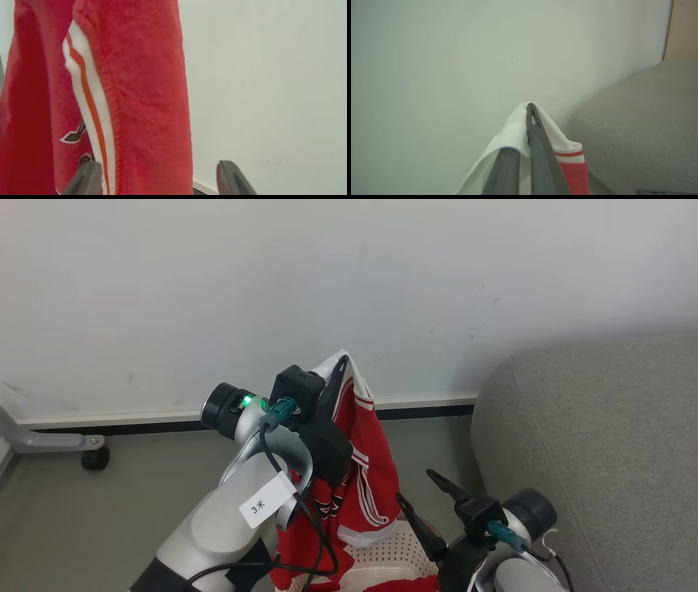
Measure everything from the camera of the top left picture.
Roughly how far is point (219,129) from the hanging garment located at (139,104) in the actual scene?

The distance from point (219,129) to the hanging garment located at (139,104) is 539 millimeters.

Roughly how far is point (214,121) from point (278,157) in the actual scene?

The distance from point (214,121) to point (278,157) is 163 millimeters.

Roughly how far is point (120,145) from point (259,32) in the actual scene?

The distance from point (120,145) to point (259,32) is 493 millimeters.

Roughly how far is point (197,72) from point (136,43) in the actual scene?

The distance from point (197,72) to point (136,43) is 526 millimeters.

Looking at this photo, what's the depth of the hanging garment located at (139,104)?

The camera's distance to the hanging garment located at (139,104) comes out to 150 millimeters.

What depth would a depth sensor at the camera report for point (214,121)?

The estimated depth of point (214,121) from the camera is 671 millimeters.

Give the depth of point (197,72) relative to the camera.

The distance between the lens and point (197,72) is 666 millimeters.

